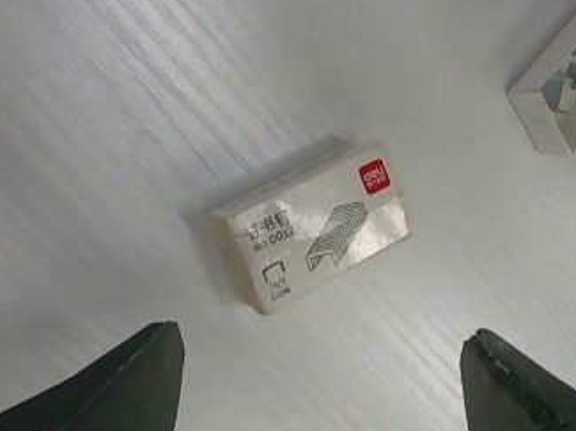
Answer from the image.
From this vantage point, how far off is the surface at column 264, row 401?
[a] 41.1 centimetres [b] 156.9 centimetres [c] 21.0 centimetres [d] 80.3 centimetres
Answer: c
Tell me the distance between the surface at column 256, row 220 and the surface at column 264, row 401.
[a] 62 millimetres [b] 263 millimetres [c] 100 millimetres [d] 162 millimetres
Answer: a
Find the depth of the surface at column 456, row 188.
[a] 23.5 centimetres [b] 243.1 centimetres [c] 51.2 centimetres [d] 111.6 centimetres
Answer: a
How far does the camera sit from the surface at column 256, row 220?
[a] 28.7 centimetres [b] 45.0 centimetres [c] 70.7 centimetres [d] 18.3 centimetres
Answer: d
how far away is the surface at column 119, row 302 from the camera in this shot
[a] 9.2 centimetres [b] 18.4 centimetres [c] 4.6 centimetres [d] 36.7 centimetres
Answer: b
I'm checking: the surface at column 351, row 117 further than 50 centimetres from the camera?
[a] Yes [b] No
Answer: b
